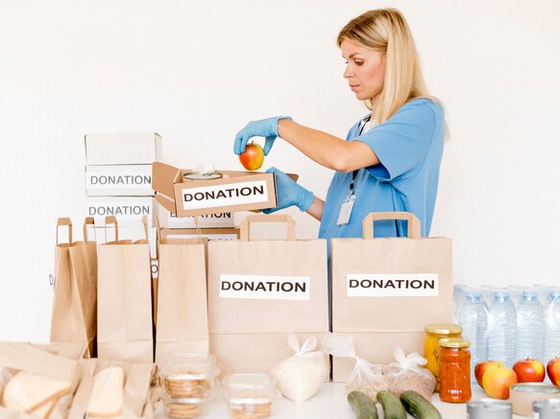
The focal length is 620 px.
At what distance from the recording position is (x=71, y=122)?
3.01m

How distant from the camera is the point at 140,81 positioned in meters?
3.00

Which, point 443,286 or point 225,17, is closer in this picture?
point 443,286

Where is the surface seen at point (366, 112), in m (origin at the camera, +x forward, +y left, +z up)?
(3.02, -0.42, 0.47)

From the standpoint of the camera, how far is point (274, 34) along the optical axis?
296 centimetres

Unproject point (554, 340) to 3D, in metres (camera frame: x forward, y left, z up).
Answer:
(1.55, -0.69, -0.33)

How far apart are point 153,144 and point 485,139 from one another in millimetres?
1574

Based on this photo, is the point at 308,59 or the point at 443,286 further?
the point at 308,59

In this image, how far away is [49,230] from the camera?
304cm

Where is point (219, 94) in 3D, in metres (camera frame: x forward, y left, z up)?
(2.99, 0.29, 0.56)

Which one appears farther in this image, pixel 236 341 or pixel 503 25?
pixel 503 25

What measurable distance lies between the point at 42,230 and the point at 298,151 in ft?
4.28

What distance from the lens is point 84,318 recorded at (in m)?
1.30

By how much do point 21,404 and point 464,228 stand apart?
2330mm

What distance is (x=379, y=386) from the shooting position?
1.25 m

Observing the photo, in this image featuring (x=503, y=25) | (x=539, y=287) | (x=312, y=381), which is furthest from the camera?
(x=503, y=25)

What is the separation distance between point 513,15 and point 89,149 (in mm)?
2021

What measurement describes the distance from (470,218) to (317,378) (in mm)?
1915

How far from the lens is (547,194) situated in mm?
2935

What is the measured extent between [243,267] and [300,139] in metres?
0.49

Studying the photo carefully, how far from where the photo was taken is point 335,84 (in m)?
2.97

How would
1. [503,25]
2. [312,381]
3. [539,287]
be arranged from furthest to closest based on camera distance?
1. [503,25]
2. [539,287]
3. [312,381]

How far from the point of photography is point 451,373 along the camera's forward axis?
47.8 inches
